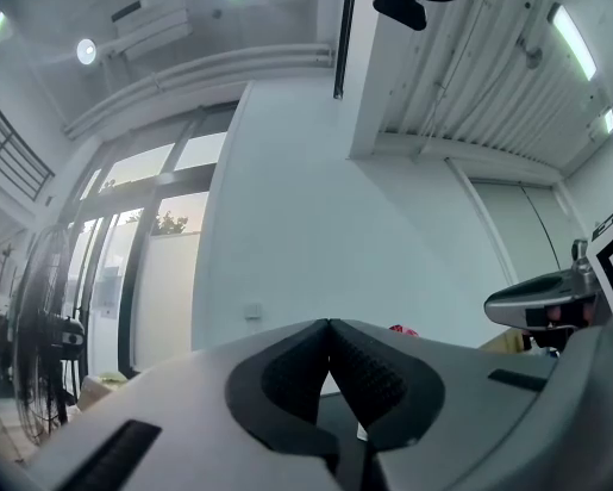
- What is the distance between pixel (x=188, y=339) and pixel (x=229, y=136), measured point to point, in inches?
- Close to 75.5 inches.
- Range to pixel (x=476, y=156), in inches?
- Its depth is about 57.3 inches.
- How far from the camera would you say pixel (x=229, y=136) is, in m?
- Close to 1.652 meters.
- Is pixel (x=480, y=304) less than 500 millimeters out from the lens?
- no
